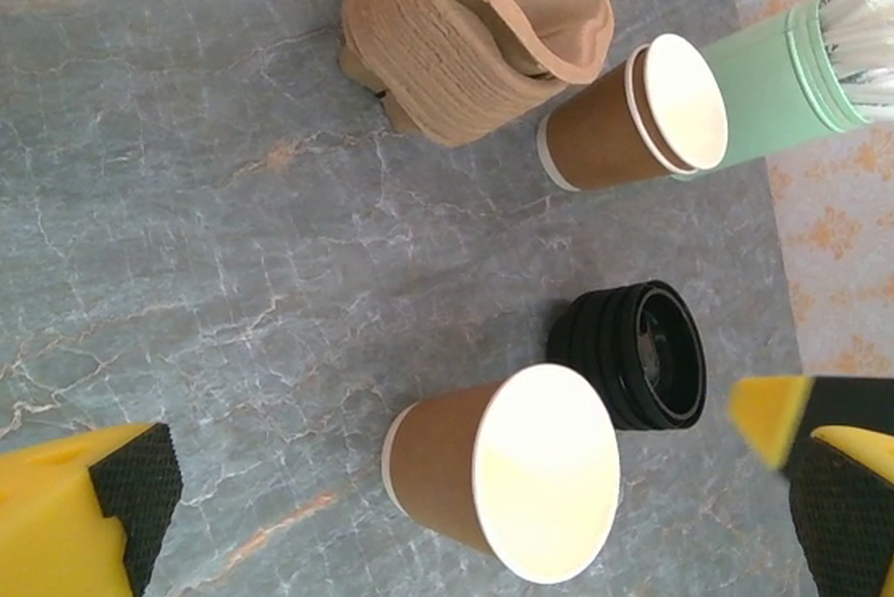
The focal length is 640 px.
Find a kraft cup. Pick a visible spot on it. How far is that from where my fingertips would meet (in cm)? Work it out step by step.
Where the fingertips would meet: at (485, 455), depth ~ 9.4 cm
Kraft cup: at (505, 468), depth ~ 25.5 cm
Ahead = object depth - fingertip depth = 25.5 - 9.4 = 16.1 cm
Right of the fingertips ~ 1.0 cm
Down from the fingertips ~ 6.5 cm
Distance = sqrt(ahead**2 + right**2 + down**2) = sqrt(16.1**2 + 1.0**2 + 6.5**2) = 17.4 cm
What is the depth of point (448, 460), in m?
0.265
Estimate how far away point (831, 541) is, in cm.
8.5
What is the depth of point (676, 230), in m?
0.549
